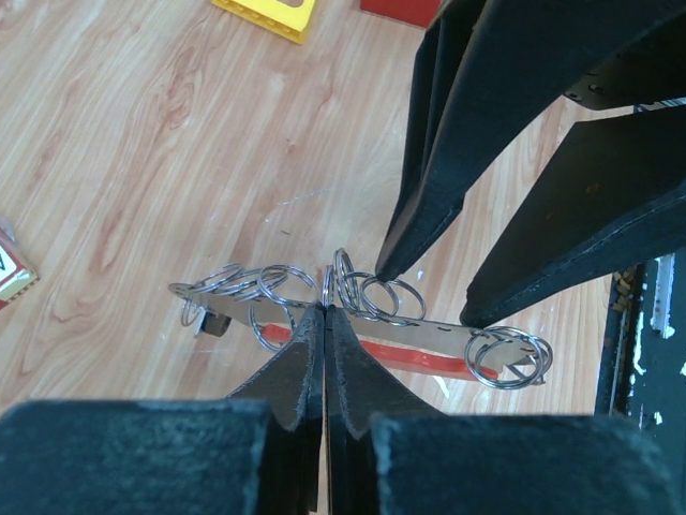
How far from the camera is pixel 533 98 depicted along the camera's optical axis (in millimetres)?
85

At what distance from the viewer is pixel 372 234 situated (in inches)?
13.75

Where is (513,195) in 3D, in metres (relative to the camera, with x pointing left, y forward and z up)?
(-0.133, 0.367, 0.048)

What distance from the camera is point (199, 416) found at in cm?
3.3

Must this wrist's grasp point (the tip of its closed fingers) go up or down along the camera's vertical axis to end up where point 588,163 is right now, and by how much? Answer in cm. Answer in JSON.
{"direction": "up", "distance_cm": 4.5}

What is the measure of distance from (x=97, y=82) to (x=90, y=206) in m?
0.115

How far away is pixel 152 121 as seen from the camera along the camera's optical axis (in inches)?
14.63

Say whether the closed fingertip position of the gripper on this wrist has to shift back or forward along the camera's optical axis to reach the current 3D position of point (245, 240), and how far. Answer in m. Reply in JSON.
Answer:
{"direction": "forward", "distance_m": 0.193}

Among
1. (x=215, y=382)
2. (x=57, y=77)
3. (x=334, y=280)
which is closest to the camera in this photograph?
(x=334, y=280)

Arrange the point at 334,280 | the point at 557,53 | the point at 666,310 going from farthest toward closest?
the point at 666,310, the point at 334,280, the point at 557,53

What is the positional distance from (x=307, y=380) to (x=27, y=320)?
0.312m

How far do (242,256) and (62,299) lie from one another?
130 millimetres

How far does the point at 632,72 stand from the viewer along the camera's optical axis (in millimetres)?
114

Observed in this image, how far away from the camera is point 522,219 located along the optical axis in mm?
153

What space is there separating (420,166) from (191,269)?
23.3 cm

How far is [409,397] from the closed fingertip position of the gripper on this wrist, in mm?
71

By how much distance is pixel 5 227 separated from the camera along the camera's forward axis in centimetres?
33.1

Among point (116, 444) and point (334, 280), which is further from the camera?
point (334, 280)

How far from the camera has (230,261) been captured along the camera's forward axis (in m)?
0.336

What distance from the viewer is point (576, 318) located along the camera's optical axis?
1.104 ft

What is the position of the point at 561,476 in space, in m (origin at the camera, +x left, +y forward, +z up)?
(-0.015, 0.032, -0.015)

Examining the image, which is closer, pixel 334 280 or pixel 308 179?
pixel 334 280

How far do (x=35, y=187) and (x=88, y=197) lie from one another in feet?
0.141

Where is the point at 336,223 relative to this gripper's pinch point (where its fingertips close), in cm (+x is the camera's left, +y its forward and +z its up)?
(0.0, 20.1, 4.4)

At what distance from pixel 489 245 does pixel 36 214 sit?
0.341 meters

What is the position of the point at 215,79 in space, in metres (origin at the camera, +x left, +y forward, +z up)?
(0.108, 0.388, 0.150)

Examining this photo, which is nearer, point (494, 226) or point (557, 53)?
point (557, 53)
